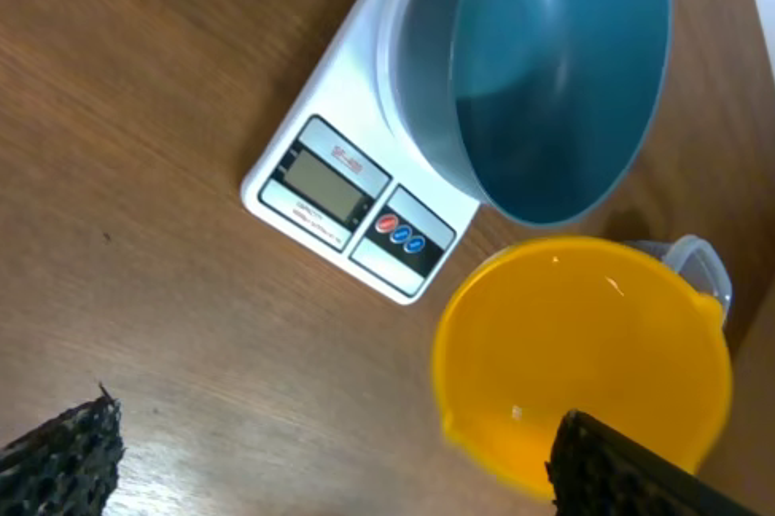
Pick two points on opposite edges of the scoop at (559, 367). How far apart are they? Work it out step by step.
True size ~ 7.1 cm
Opposite edges: (431, 370), (731, 365)
Size in pixels = sqrt((731 - 431)**2 + (370 - 365)**2) = 300 px
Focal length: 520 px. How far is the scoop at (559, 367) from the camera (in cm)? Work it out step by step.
Depth = focal length * true size / size in pixels = 520 * 7.1 / 300 = 12.3 cm
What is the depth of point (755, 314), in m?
0.835
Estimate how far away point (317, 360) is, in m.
0.346
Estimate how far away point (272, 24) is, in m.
0.270
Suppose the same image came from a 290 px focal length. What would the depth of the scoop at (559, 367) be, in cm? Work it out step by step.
Depth = focal length * true size / size in pixels = 290 * 7.1 / 300 = 6.9 cm
